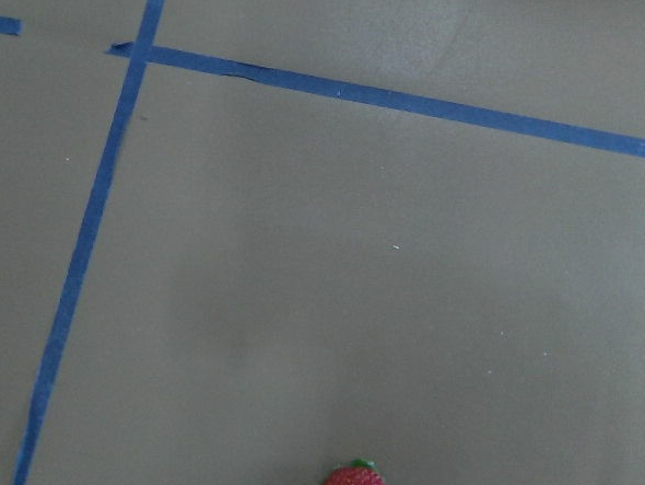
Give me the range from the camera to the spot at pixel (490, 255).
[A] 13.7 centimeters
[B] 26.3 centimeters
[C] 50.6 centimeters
[B] 26.3 centimeters
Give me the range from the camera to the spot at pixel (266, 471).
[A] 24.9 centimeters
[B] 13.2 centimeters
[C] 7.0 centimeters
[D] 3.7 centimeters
[A] 24.9 centimeters
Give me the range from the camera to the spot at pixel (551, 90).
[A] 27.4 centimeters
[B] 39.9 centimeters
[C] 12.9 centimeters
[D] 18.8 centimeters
[A] 27.4 centimeters
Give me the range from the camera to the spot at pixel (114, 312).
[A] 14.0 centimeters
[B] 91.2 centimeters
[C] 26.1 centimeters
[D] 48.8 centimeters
[C] 26.1 centimeters
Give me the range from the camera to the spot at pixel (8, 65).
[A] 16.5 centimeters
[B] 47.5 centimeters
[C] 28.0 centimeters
[C] 28.0 centimeters
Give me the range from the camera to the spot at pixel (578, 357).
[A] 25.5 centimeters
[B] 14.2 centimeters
[A] 25.5 centimeters
